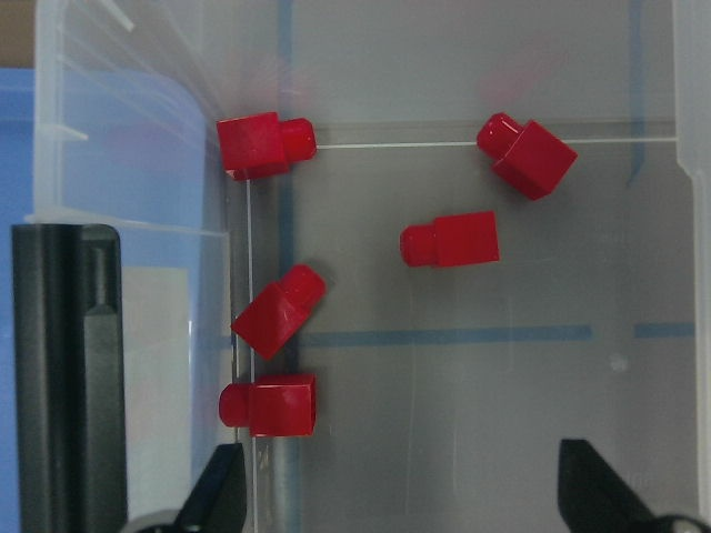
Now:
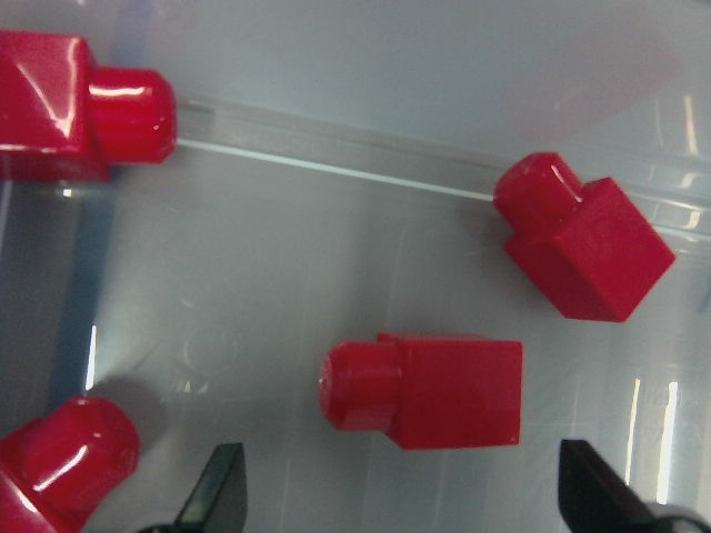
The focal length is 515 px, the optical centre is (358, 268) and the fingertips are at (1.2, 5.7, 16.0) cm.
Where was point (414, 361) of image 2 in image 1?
[439, 227]
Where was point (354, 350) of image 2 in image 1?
[412, 229]
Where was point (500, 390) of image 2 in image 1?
[485, 235]
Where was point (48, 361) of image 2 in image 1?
[277, 254]
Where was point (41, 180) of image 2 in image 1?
[261, 177]
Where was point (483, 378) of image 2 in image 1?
[475, 230]
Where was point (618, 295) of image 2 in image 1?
[545, 180]
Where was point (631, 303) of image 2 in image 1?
[553, 183]
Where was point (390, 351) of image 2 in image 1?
[429, 227]
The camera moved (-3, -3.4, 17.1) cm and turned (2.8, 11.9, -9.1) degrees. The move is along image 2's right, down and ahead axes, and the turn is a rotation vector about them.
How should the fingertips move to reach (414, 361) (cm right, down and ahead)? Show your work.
Same point in image 1: (439, 227)
Lens distortion: small
Corrected for the turn = (439, 227) rotated by (-2.8, -11.9, 9.1) degrees = (335, 257)
Parallax in y = 257 - 361 = -104 px
Pixels from centre = 257 - 268 = -11 px
Depth = (focal length * move down - pixels from centre * move ahead) / parallax = (515 * (-3.4) - (-11) * 17.1) / (-104) = (-1751 - (-188.1)) / (-104) = -1562.9 / (-104) = 15.0 cm
Right of the camera = (x - centre x) * depth / focal length = (414 - 358) * 15.0 / 515 = 1.6 cm
Down from the camera = (y - centre y) * depth / focal length = (361 - 268) * 15.0 / 515 = 2.7 cm
From the fingertips = (right, down, depth) - fingertips = (1.6, 2.7, 15.0) - (1.2, 5.7, 16.0) = (0.4, -3.0, -1.0) cm
Between the fingers? no
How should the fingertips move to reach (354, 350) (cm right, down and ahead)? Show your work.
Same point in image 1: (412, 229)
Lens distortion: small
Corrected for the turn = (412, 229) rotated by (-2.8, -11.9, 9.1) degrees = (309, 255)
Parallax in y = 255 - 350 = -95 px
Pixels from centre = 255 - 268 = -13 px
Depth = (focal length * move down - pixels from centre * move ahead) / parallax = (515 * (-3.4) - (-13) * 17.1) / (-95) = (-1751 - (-222.3)) / (-95) = -1528.7 / (-95) = 16.1 cm
Right of the camera = (x - centre x) * depth / focal length = (354 - 358) * 16.1 / 515 = -0.1 cm
Down from the camera = (y - centre y) * depth / focal length = (350 - 268) * 16.1 / 515 = 2.6 cm
From the fingertips = (right, down, depth) - fingertips = (-0.1, 2.6, 16.1) - (1.2, 5.7, 16.0) = (-1.3, -3.1, 0.1) cm
Between the fingers? no
